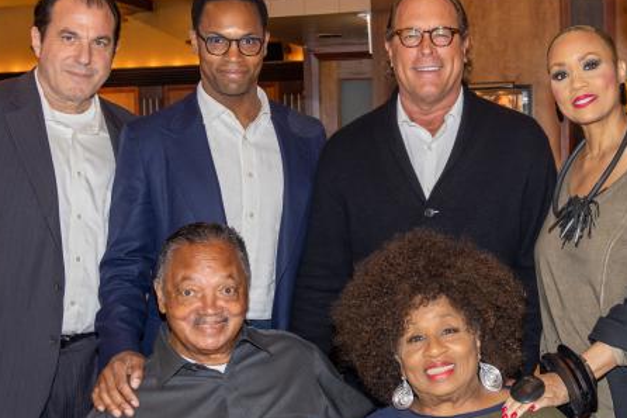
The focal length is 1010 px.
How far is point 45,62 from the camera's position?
9.87 ft

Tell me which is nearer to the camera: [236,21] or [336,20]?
[236,21]

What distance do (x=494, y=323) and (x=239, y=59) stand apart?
114 cm

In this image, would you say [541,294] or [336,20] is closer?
[541,294]

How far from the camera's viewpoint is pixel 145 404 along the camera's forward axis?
2.40 metres

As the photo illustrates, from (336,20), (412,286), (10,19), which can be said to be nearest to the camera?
(412,286)

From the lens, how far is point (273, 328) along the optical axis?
3101 millimetres

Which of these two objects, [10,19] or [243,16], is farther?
[10,19]

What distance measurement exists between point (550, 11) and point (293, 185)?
365 centimetres

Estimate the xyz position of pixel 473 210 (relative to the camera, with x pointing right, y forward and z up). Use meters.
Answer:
(0.44, 2.76, 0.00)

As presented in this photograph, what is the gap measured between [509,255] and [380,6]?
13.2ft

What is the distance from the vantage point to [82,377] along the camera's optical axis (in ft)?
9.96

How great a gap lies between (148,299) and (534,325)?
1.12 m

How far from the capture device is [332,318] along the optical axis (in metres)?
2.72

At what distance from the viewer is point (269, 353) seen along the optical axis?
8.40 ft

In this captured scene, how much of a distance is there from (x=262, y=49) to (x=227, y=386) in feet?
3.58

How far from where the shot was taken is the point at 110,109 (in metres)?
3.37

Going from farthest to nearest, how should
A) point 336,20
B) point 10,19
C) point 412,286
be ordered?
1. point 10,19
2. point 336,20
3. point 412,286

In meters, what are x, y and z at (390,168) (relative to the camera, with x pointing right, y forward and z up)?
(0.22, 2.83, 0.11)

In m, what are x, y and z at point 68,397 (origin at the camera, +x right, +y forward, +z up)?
(-0.70, 3.02, -0.54)

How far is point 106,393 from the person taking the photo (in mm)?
2392

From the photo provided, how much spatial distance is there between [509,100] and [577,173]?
12.3 ft

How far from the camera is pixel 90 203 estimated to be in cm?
306
